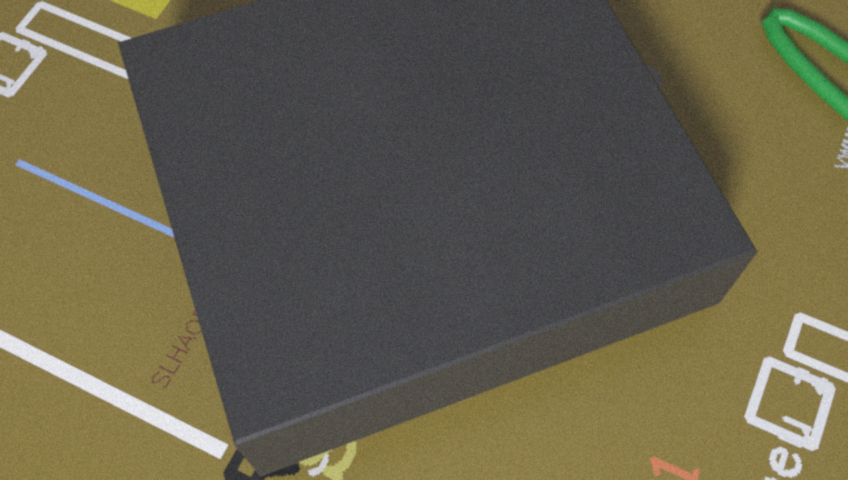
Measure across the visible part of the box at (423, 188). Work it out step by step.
Physical size ≈ 12.7 cm
Edges: (181, 261), (675, 114)
Apparent size = √((675 - 181)² + (261 - 114)²) = 515 px
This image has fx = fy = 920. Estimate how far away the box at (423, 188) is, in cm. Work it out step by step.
Depth = focal length · physical size / apparent size = 920 · 12.7 / 515 = 22.7 cm
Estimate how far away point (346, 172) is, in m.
0.225
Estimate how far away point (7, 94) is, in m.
0.278
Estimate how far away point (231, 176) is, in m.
0.225
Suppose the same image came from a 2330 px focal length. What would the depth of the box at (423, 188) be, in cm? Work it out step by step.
Depth = focal length · physical size / apparent size = 2330 · 12.7 / 515 = 57.5 cm
